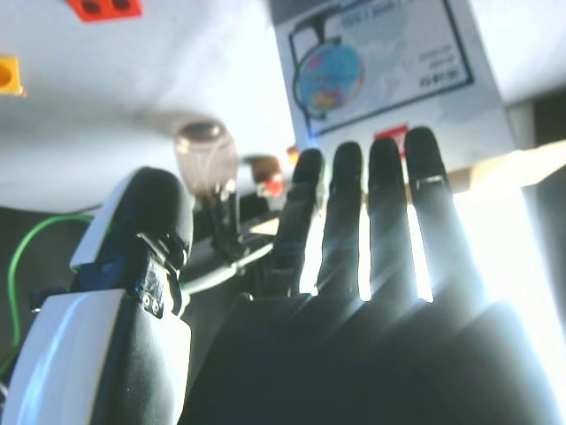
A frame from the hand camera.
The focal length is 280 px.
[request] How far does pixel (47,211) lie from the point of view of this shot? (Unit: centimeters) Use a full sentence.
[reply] In this image, the depth of pixel (47,211) is roughly 55 cm.
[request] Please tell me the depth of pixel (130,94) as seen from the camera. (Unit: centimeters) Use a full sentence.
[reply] Seen from the camera, pixel (130,94) lies at a depth of 27 cm.
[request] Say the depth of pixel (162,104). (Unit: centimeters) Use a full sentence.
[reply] From where the picture was taken, pixel (162,104) is about 30 cm away.
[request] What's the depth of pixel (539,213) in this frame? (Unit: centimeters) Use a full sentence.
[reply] Seen from the camera, pixel (539,213) lies at a depth of 49 cm.
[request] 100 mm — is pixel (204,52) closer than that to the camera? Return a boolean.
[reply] false
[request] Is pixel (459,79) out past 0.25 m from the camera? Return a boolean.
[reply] false
